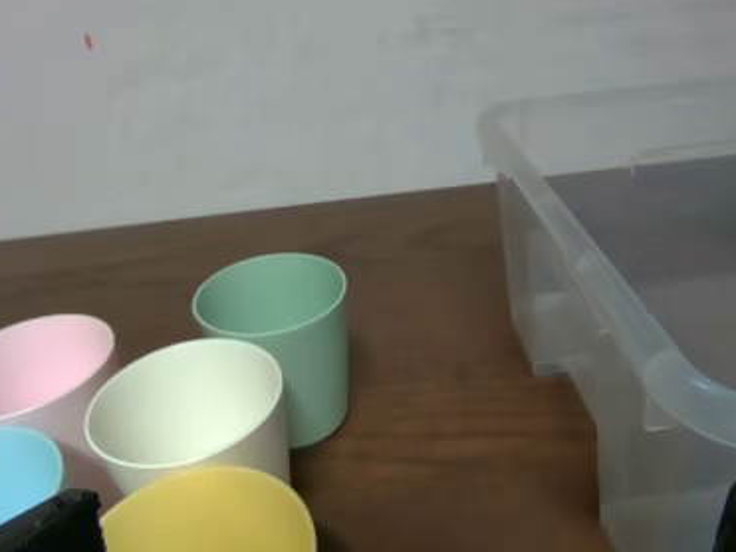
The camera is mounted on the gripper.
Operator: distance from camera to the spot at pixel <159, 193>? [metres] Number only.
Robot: 0.598
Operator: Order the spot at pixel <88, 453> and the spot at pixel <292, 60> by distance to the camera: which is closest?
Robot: spot at pixel <88, 453>
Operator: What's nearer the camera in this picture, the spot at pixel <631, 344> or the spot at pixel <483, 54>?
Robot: spot at pixel <631, 344>
